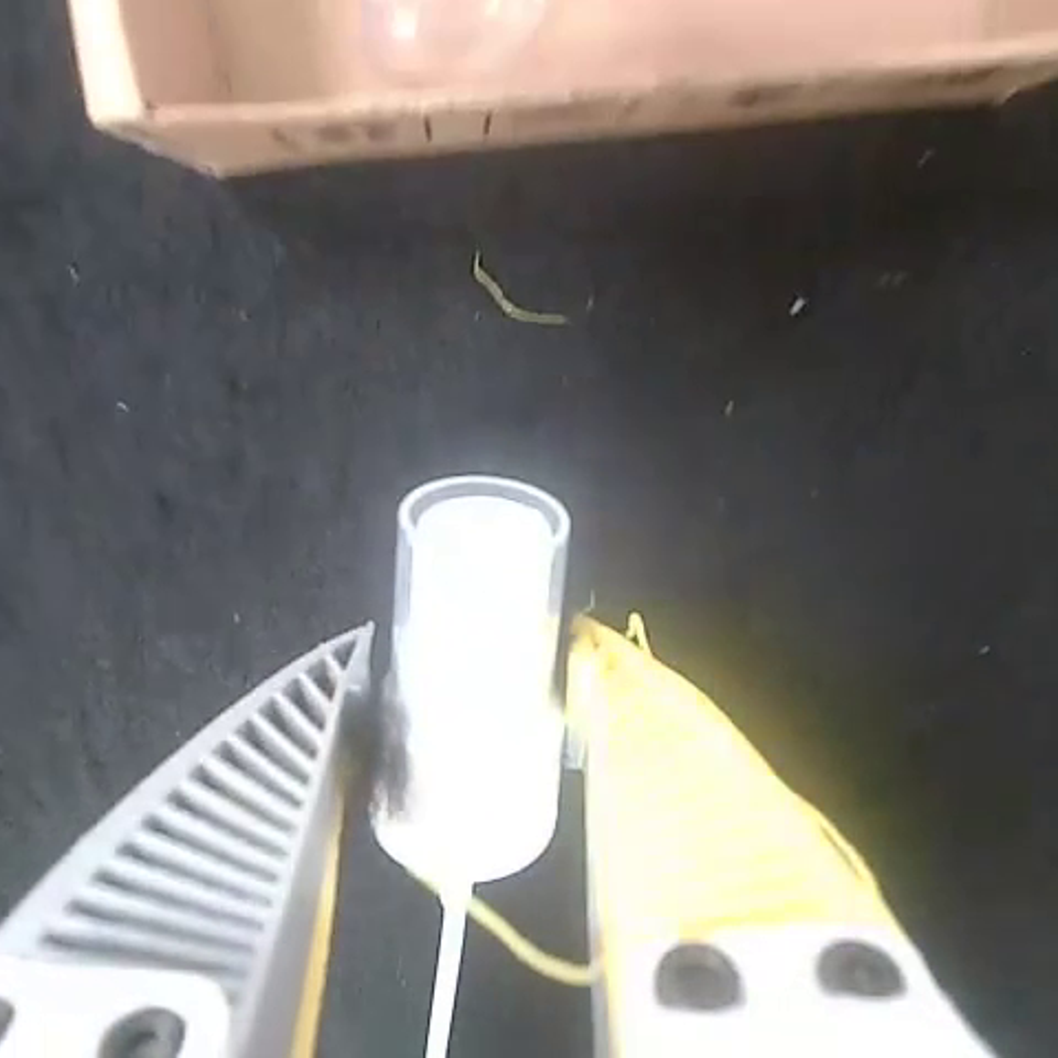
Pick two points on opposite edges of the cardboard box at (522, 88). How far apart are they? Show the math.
Physical size: about 16.4 cm
Opposite edges: (82, 88), (1021, 88)
Size in the image = 1021 - 82 = 939 px
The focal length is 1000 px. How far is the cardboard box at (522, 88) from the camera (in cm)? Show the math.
Depth = focal length * physical size / size in the image = 1000 * 16.4 / 939 = 17.5 cm
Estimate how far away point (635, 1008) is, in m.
0.076
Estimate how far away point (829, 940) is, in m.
0.079
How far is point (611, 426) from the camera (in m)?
0.208
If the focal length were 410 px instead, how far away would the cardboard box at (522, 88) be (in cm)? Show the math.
Depth = focal length * physical size / size in the image = 410 * 16.4 / 939 = 7.2 cm
